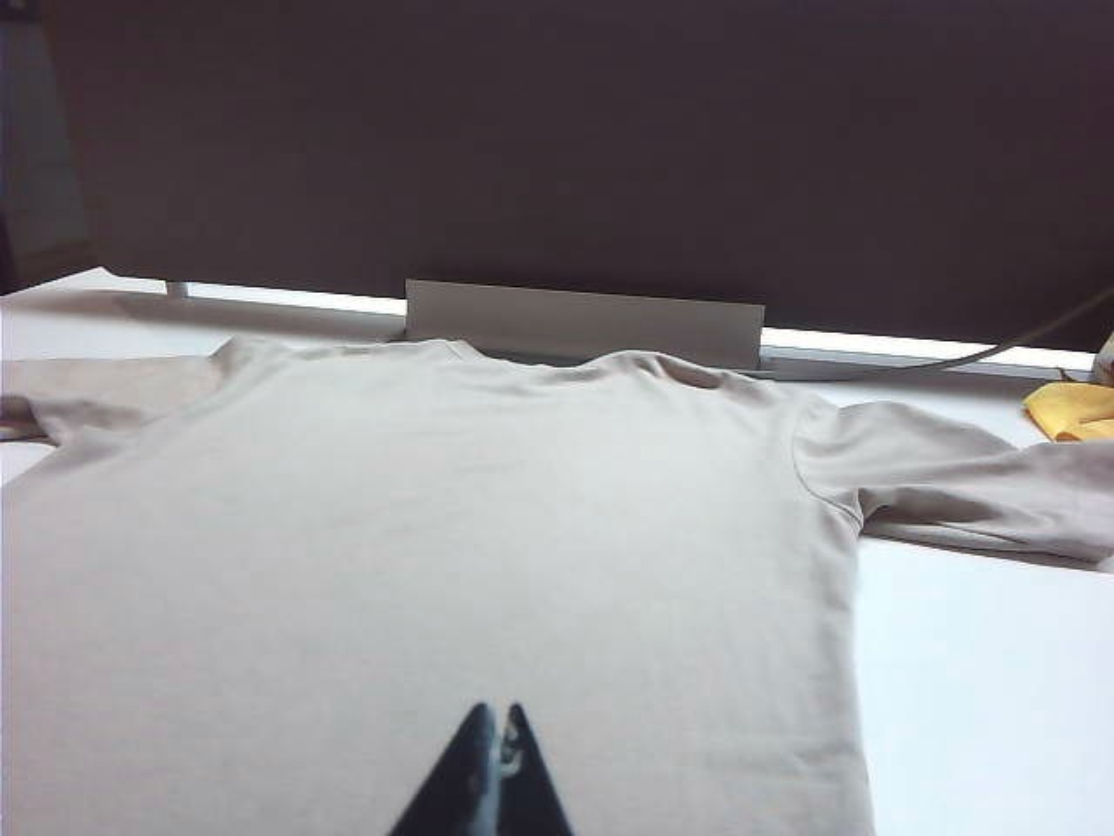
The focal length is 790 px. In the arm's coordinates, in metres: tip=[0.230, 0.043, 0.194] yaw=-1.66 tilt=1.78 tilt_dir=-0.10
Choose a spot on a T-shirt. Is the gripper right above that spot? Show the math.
T-shirt: pixel (281, 556)
Spot straight below the gripper: below the picture
Offset right in the picture ≈ -0.164 m
Offset up in the picture ≈ 0.317 m
Picture right, in the arm's axes = (cos(yaw), sin(yaw)) = (cos(-1.66), sin(-1.66)) = (-0.089, -0.996)
Picture up, in the arm's axes = (-sin(yaw), cos(yaw)) = (0.996, -0.089)
Move = offset right × picture right + offset up × picture up = -0.164 × (-0.089, -0.996) + 0.317 × (0.996, -0.089) = (0.330, 0.135) m
New position = tip + move = (0.230, 0.043) + (0.330, 0.135) = (0.560, 0.178) m
Length of the move = √(0.330² + 0.135²) = 0.357 m
Lined up (within 0.02 m)? 0.357 ≥ 0.02, so no
